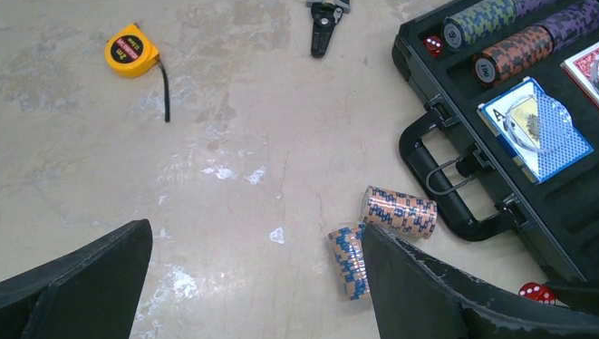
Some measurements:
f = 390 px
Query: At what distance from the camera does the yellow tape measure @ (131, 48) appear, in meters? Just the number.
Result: 0.46
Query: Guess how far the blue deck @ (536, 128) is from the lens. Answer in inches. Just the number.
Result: 15
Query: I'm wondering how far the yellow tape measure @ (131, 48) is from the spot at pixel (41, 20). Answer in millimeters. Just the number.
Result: 152
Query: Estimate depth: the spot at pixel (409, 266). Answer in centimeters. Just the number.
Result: 10
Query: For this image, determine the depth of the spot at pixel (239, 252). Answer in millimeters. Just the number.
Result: 413
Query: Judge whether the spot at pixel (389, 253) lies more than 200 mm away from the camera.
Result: No.
